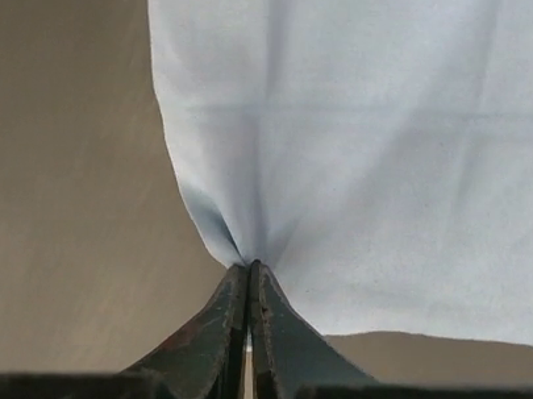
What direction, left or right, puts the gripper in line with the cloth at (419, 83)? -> That's right.
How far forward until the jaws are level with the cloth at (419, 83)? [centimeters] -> 2.8 centimeters forward.
